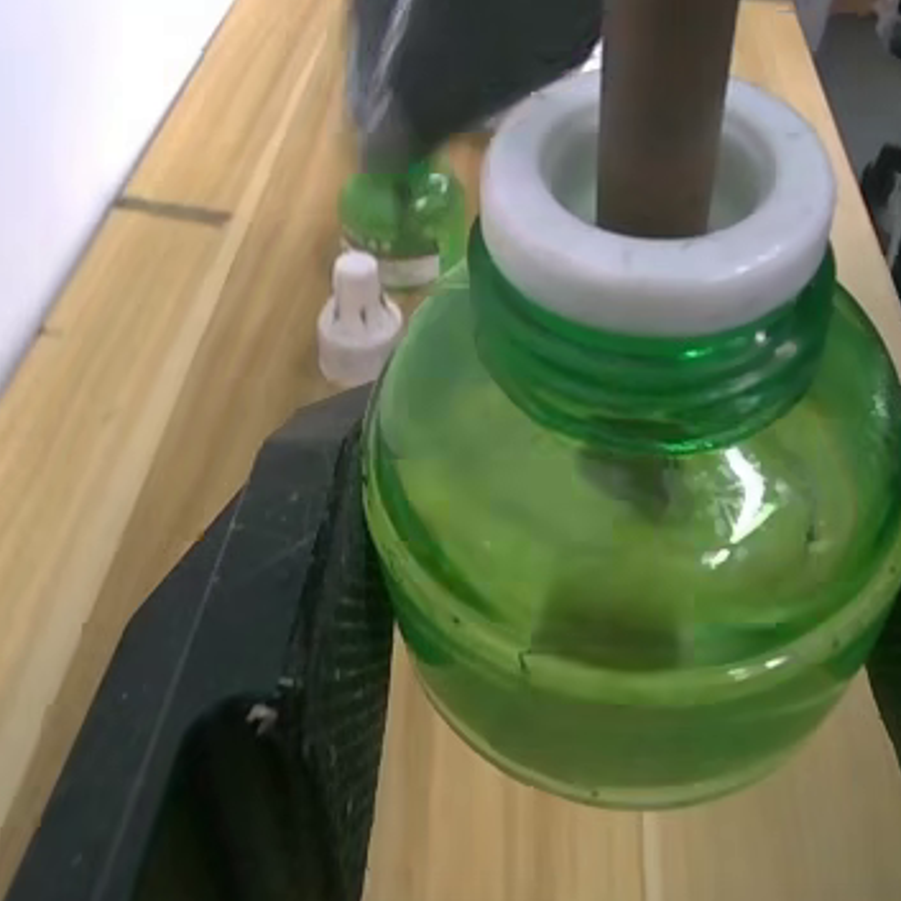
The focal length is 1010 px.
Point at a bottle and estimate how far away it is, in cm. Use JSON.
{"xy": [641, 445], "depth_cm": 6.2}
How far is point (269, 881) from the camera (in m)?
0.063
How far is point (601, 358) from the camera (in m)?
0.059
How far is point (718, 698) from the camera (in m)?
0.068
